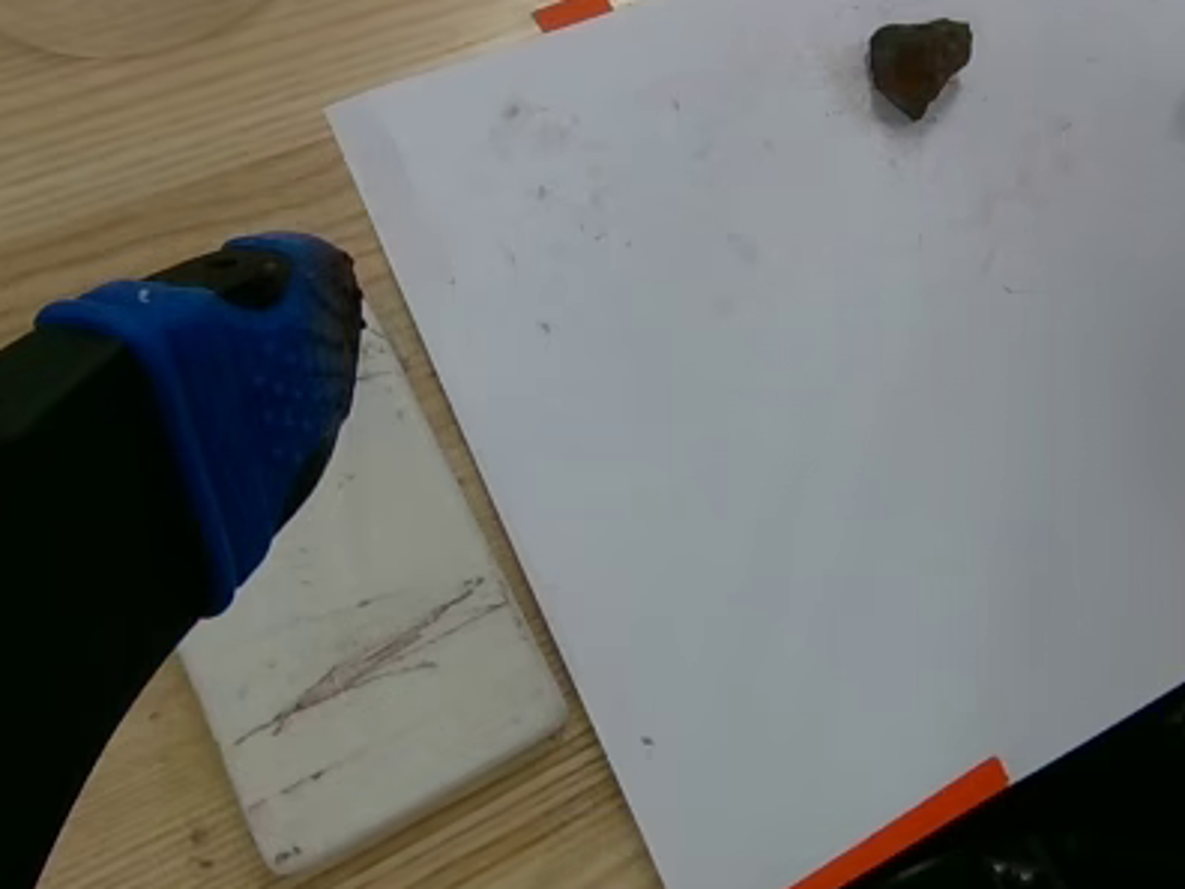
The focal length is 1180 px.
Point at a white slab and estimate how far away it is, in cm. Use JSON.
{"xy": [384, 657], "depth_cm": 23.6}
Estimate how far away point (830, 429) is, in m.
0.28
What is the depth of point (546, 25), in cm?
30.4
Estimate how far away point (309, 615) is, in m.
0.24
